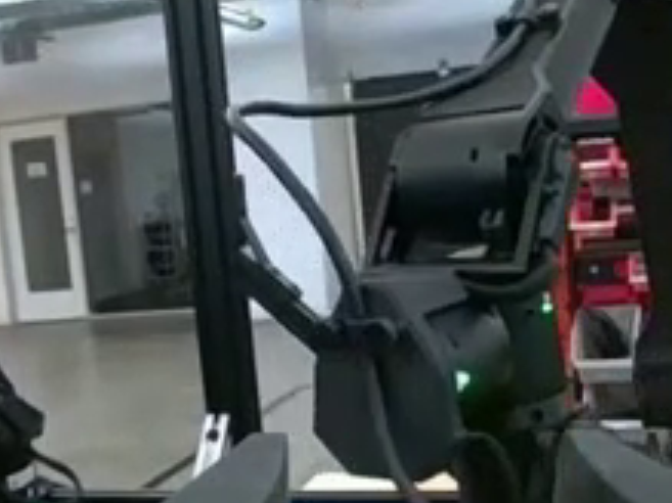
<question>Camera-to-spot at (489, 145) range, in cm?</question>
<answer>The spot at (489, 145) sits about 41.1 cm away.</answer>
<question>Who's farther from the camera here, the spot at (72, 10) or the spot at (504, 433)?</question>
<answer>The spot at (72, 10) is further away.</answer>
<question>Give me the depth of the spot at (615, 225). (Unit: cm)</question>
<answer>Estimated at 237.7 cm.</answer>
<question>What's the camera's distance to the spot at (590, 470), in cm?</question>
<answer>Its depth is about 9.4 cm.</answer>
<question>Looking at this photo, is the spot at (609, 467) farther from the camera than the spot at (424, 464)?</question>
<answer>no</answer>
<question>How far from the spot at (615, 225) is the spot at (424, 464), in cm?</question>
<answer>Close to 211.2 cm.</answer>
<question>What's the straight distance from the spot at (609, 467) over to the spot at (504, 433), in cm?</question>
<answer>approx 33.5 cm</answer>
